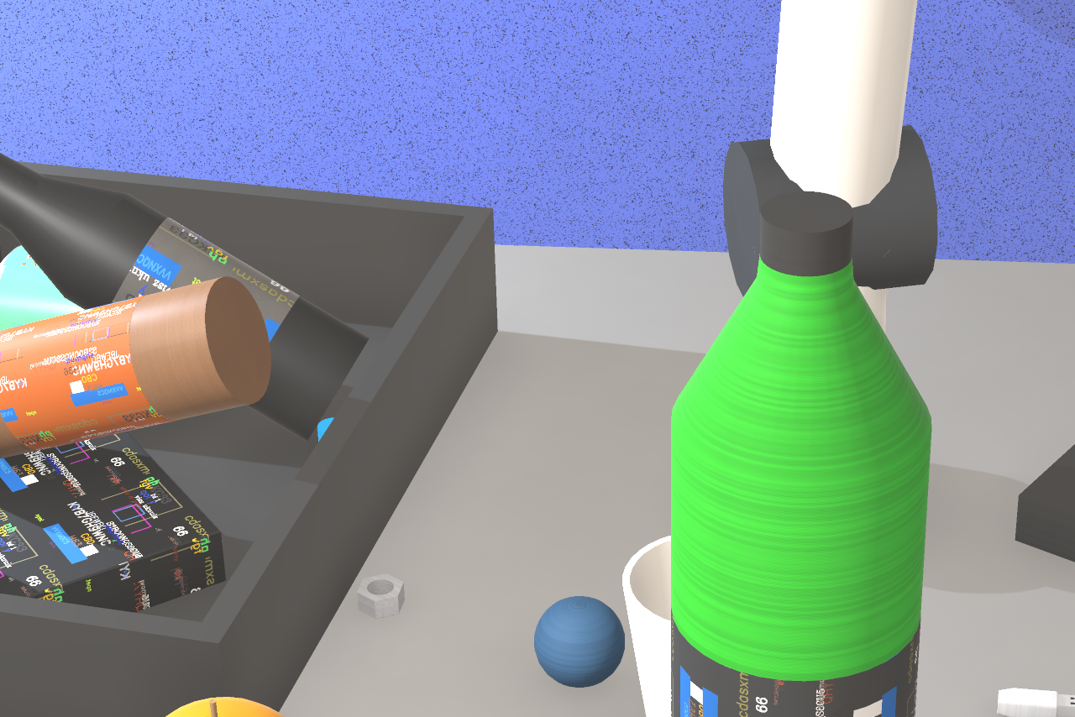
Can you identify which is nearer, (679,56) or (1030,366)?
(1030,366)

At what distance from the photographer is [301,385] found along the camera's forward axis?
124.2 centimetres

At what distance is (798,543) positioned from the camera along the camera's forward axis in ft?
2.776

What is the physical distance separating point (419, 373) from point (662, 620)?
10.95 inches

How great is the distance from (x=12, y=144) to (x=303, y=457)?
66.0 cm

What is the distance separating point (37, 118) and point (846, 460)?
1.133 metres

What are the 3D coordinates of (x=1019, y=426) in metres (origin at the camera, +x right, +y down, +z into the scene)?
(0.245, 0.034, 1.308)

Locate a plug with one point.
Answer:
(1035,703)

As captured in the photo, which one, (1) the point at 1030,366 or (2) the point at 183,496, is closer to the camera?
(2) the point at 183,496

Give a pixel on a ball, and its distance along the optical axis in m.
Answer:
(579, 641), 1.104 m

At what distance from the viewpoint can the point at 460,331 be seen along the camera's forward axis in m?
1.335

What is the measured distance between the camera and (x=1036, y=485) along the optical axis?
1213 millimetres

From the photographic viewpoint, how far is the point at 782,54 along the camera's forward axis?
111.2 cm

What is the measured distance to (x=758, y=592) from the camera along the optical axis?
2.820 ft

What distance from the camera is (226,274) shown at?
1.247 meters

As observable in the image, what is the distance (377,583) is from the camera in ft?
3.894

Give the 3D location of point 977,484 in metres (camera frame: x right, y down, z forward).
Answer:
(0.216, 0.062, 1.261)

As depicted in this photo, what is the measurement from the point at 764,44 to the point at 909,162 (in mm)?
619

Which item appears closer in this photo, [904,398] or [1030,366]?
[904,398]
